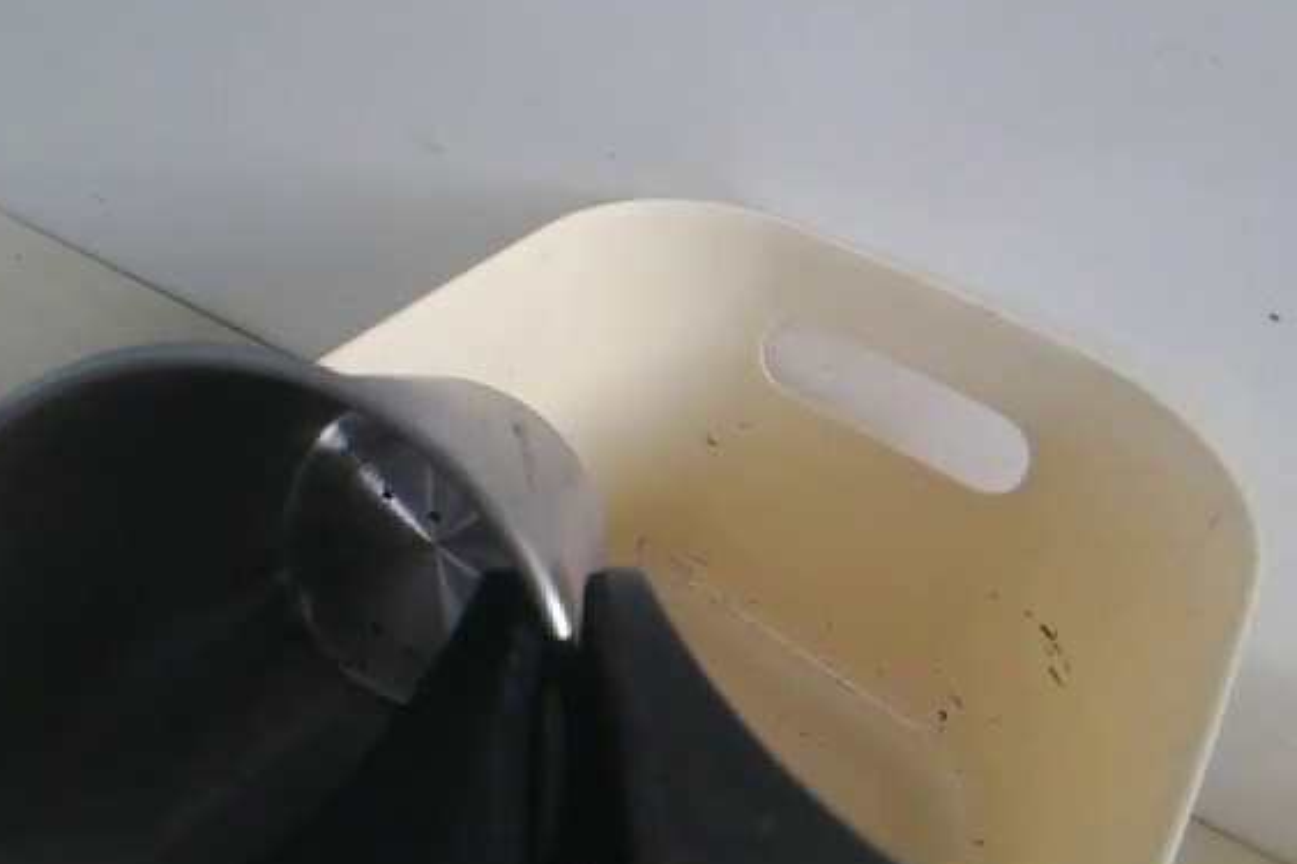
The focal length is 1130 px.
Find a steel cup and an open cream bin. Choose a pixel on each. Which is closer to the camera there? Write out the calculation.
Steel cup: at (169, 637), depth ≈ 15.1 cm
Open cream bin: at (1021, 614), depth ≈ 30.7 cm
Depths: 15.1 < 30.7
Answer: steel cup
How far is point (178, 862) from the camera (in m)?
0.14
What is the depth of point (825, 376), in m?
0.32
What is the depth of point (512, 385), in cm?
30.7
